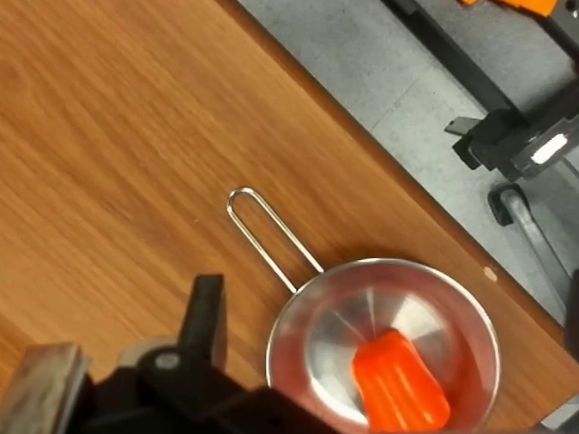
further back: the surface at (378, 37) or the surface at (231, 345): The surface at (378, 37)
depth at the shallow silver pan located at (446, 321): 381 millimeters
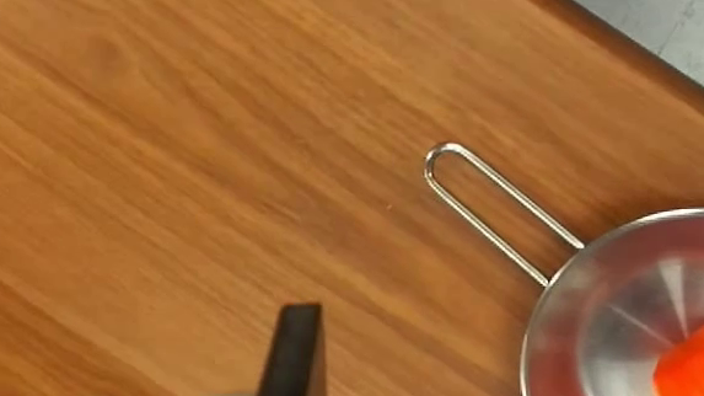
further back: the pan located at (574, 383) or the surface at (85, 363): The surface at (85, 363)
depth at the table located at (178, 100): 404 millimeters
